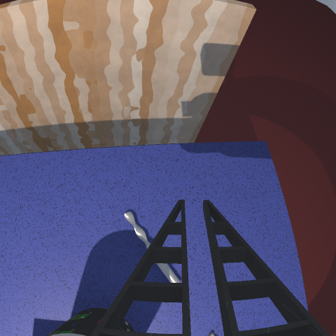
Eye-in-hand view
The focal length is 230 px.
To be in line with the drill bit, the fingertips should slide 1.7 in to the left.
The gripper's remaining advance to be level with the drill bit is 3.6 in.
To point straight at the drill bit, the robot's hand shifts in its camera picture down.
